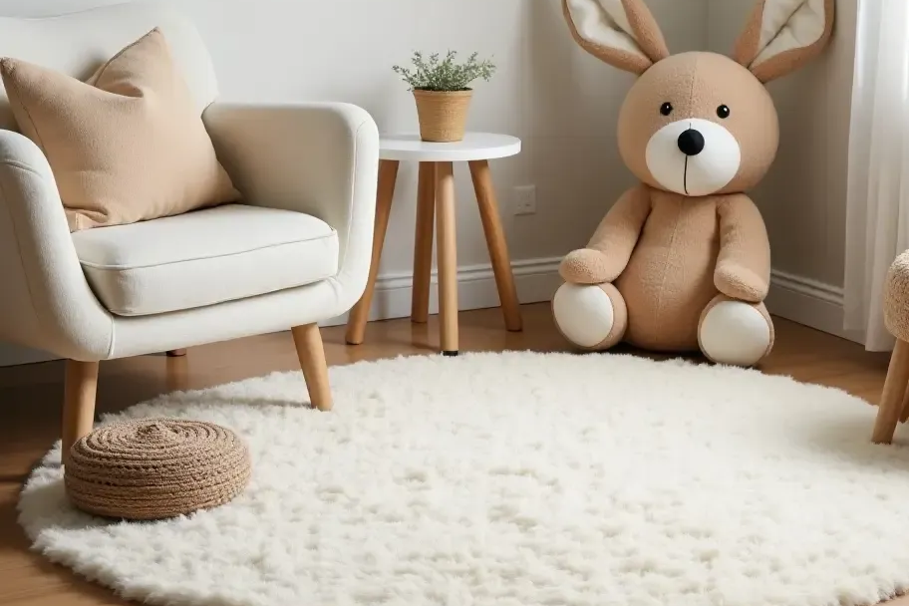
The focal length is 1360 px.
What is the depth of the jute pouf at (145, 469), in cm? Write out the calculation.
Endpoints: (63, 469), (250, 469)
Actual span ≈ 32.1 cm
Span in pixels = 250 - 63 = 187 px
Distance = focal length × actual span / span in pixels = 1360 × 32.1 / 187 = 233.5 cm
